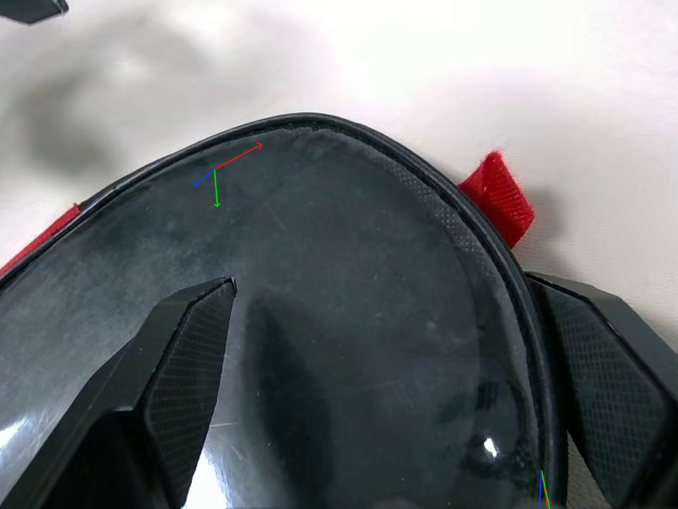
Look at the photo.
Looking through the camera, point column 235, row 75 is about 18.3 centimeters away.
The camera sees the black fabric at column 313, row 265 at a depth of 11.0 centimeters.
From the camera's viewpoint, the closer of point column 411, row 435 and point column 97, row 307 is point column 411, row 435.
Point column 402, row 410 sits 8.8 centimeters from the camera.
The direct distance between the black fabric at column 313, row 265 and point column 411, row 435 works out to 4.6 centimeters.
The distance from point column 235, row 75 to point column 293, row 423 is 14.9 centimeters.
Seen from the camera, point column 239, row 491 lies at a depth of 9.1 centimeters.
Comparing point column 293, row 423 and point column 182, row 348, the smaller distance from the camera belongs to point column 182, row 348.
